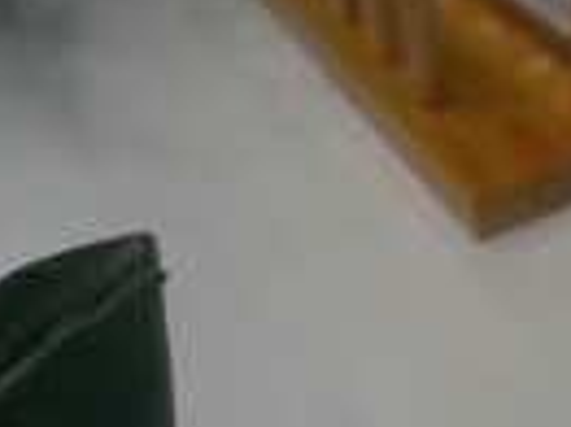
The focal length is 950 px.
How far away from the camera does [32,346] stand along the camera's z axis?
7.5 cm

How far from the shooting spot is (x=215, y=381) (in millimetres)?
221

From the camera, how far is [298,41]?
1.102 ft

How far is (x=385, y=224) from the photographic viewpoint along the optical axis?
9.97 inches

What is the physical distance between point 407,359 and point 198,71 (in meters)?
0.155

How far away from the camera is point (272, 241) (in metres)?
0.257

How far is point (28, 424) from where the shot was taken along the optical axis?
0.237 feet

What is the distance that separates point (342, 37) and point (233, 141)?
49 mm

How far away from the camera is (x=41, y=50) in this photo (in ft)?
1.197

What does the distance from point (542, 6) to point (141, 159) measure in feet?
0.497

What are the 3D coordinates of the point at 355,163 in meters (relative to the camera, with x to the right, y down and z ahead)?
(0.021, -0.015, 0.278)

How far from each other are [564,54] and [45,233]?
154 millimetres

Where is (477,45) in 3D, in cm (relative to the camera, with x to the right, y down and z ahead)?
(5.9, -5.2, 29.0)

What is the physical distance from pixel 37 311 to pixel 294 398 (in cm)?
14.0

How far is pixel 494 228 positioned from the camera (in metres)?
0.240

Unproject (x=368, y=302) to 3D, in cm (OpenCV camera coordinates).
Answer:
(2.1, 2.2, 23.2)

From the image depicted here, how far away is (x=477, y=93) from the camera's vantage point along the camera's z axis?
0.882 feet
